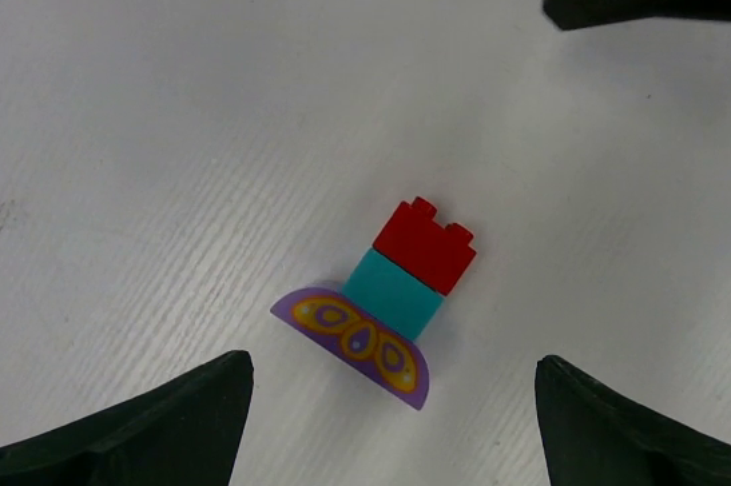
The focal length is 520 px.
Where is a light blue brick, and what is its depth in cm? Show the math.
Pixel: (380, 287)
Endpoints: (354, 269), (428, 320)
Apparent size = √((428 - 354)² + (320 - 269)²) = 90 px
Real size ≈ 3.0 cm
Depth = focal length · real size / apparent size = 520 · 3.0 / 90 = 17.3 cm
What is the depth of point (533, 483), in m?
0.222
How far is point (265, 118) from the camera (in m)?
0.197
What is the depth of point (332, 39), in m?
0.195
